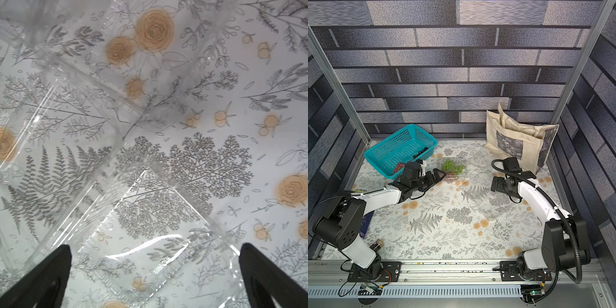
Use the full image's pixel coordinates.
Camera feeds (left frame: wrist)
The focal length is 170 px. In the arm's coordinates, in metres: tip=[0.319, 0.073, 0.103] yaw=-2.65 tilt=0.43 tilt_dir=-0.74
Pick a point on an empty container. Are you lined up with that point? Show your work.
Empty container: pixel (145, 213)
Going straight down, the gripper lands at: (166, 199)
Gap right in the picture ≈ -0.024 m
Gap up in the picture ≈ -0.015 m
Picture right, in the arm's axes = (cos(yaw), sin(yaw)) = (cos(-2.65), sin(-2.65)) = (-0.882, -0.472)
Picture up, in the arm's axes = (-sin(yaw), cos(yaw)) = (0.472, -0.882)
Move = gap right × picture right + gap up × picture up = -0.024 × (-0.882, -0.472) + (-0.015) × (0.472, -0.882) = (0.014, 0.025) m
Goal = tip + move = (0.319, 0.073) + (0.014, 0.025) = (0.333, 0.098) m
Length of the move = √(0.014² + 0.025²) = 0.029 m
Lined up (within 0.02 m)? 0.029 ≥ 0.02, so no
